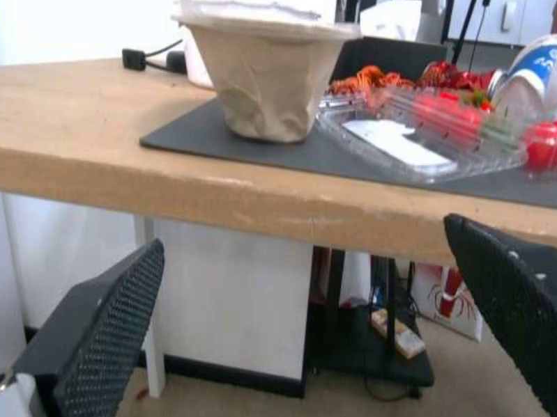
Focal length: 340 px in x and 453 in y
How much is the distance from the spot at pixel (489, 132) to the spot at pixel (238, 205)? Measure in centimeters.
Approx. 21.2 cm.
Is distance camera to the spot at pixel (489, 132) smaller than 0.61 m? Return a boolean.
True
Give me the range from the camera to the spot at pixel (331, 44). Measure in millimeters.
Approx. 211 mm.
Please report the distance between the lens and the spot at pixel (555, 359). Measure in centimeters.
Approx. 7.3 cm.
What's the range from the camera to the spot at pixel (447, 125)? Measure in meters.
Approx. 0.305 m.
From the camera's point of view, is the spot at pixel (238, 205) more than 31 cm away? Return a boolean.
False
